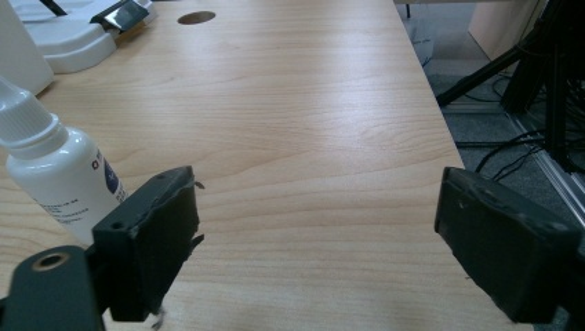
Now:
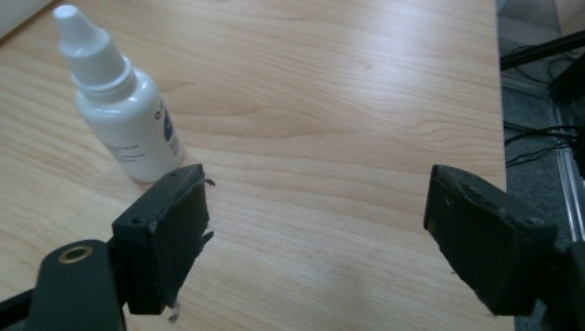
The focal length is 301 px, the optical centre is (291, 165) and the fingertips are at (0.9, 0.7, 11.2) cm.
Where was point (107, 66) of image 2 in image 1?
[30, 119]
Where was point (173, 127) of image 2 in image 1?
[118, 180]
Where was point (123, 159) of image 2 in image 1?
[66, 219]
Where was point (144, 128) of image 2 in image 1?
[81, 179]
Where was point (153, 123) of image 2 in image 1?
[91, 173]
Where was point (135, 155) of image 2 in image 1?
[78, 211]
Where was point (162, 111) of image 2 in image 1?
[100, 161]
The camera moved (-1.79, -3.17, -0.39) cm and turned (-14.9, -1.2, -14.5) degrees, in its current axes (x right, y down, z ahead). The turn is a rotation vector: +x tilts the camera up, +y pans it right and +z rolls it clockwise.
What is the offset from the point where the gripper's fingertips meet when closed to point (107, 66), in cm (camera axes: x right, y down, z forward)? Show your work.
In image 1: (30, 119)
Lens distortion: small
Without the rotation = (30, 119) rotated by (14.9, 1.2, 14.5) degrees = (45, -36)
Shift in y = -36 - 66 = -102 px
Pixels from centre = -36 - 165 = -201 px
Depth = (focal length * move down - pixels from centre * move ahead) / shift = (301 * (-3.17) - (-201) * (-0.39)) / (-102) = (-954.17 - 78.39) / (-102) = -1032.56 / (-102) = 10.1 cm
Right of the camera = (x - centre x) * depth / focal length = (107 - 291) * 10.1 / 301 = -6.2 cm
Down from the camera = (y - centre y) * depth / focal length = (66 - 165) * 10.1 / 301 = -3.3 cm
Offset = (right, down, depth) - fingertips = (-6.2, -3.3, 10.1) - (0.9, 0.7, 11.2) = (-7.1, -4.0, -1.1) cm
Between the fingers? no
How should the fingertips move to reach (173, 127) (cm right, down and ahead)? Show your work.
In image 1: (118, 180)
Lens distortion: small
Without the rotation = (118, 180) rotated by (14.9, 1.2, 14.5) degrees = (131, 57)
Shift in y = 57 - 127 = -70 px
Pixels from centre = 57 - 165 = -108 px
Depth = (focal length * move down - pixels from centre * move ahead) / shift = (301 * (-3.17) - (-108) * (-0.39)) / (-70) = (-954.17 - 42.12) / (-70) = -996.29 / (-70) = 14.2 cm
Right of the camera = (x - centre x) * depth / focal length = (173 - 291) * 14.2 / 301 = -5.6 cm
Down from the camera = (y - centre y) * depth / focal length = (127 - 165) * 14.2 / 301 = -1.8 cm
Offset = (right, down, depth) - fingertips = (-5.6, -1.8, 14.2) - (0.9, 0.7, 11.2) = (-6.5, -2.5, 3.0) cm
Between the fingers? no
